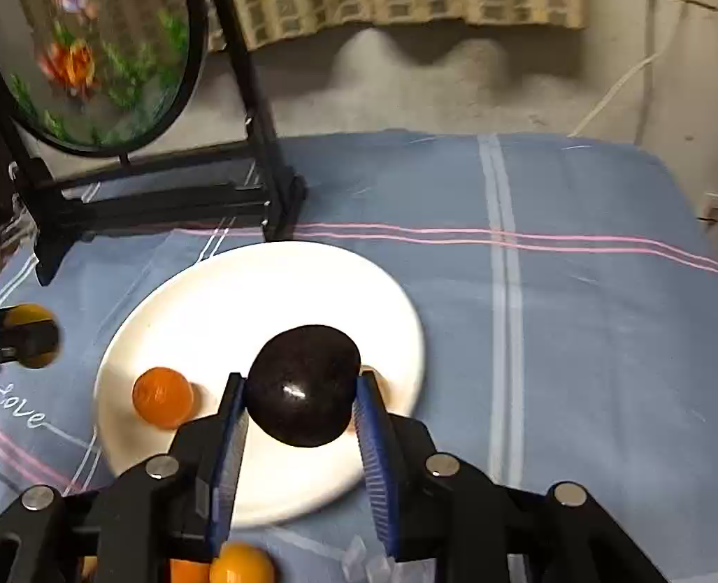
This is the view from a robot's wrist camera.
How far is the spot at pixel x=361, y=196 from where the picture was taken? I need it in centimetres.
About 46.2 centimetres.
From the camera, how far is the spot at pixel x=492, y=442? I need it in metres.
About 0.255 metres.
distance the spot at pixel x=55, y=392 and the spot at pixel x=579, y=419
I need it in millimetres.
About 442 millimetres.
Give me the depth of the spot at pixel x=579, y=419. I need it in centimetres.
About 25.0 centimetres.
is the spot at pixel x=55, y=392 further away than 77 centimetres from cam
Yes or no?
No.
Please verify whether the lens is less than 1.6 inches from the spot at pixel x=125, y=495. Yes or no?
No.
